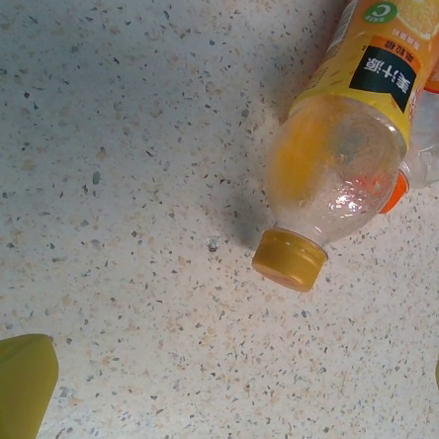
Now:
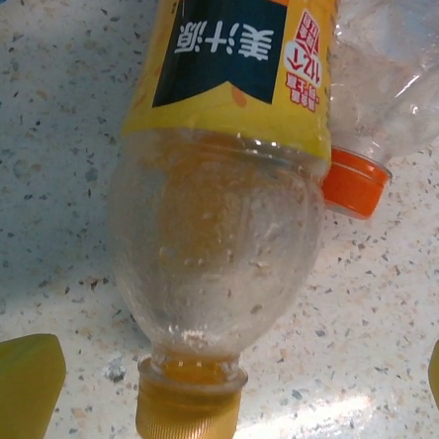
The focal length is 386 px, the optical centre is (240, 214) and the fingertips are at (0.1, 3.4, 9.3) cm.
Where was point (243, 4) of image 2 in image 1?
[401, 63]
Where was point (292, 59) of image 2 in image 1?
[412, 99]
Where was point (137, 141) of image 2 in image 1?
[337, 100]
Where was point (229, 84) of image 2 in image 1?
[391, 95]
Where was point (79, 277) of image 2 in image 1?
[216, 171]
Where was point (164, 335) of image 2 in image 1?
[290, 210]
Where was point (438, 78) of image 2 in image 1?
out of view
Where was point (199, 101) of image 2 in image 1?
[376, 95]
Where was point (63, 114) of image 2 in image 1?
[244, 69]
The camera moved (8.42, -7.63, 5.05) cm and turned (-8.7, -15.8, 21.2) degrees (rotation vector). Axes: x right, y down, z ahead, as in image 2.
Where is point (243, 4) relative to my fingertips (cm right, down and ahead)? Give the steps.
Match in image 1: (401, 63)
Lens distortion: small
Without the rotation = (401, 63) rotated by (8.7, 15.8, -21.2) degrees = (466, -125)
Disparity in x = 466 − 243 = 223 px
Pixels from centre = 466 − 240 = 226 px
Depth = (focal length × move right − pixels from centre × move ahead) / disparity = (386 × 8.42 − 226 × 5.05) / 223 = (3250.12 − 1141.3) / 223 = 2108.82 / 223 = 9.5 cm
Right of the camera = (x − centre x) × depth / focal length = (243 − 240) × 9.5 / 386 = 0.1 cm
Down from the camera = (y − centre y) × depth / focal length = (4 − 214) × 9.5 / 386 = -5.2 cm
From the fingertips = (right, down, depth) − fingertips = (0.1, -5.2, 9.5) − (0.1, 3.4, 9.3) = (0.0, -8.6, 0.2) cm
Would the fingertips close on that exact spot? no
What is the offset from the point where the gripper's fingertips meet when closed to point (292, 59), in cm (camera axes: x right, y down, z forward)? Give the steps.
Match in image 1: (412, 99)
Lens distortion: small
Without the rotation = (412, 99) rotated by (8.7, 15.8, -21.2) degrees = (495, -88)
Disparity in x = 495 − 292 = 203 px
Pixels from centre = 495 − 240 = 255 px
Depth = (focal length × move right − pixels from centre × move ahead) / disparity = (386 × 8.42 − 255 × 5.05) / 203 = (3250.12 − 1287.75) / 203 = 1962.37 / 203 = 9.7 cm
Right of the camera = (x − centre x) × depth / focal length = (292 − 240) × 9.7 / 386 = 1.3 cm
Down from the camera = (y − centre y) × depth / focal length = (59 − 214) × 9.7 / 386 = -3.9 cm
From the fingertips = (right, down, depth) − fingertips = (1.3, -3.9, 9.7) − (0.1, 3.4, 9.3) = (1.2, -7.3, 0.4) cm
Would the fingertips close on that exact spot? no
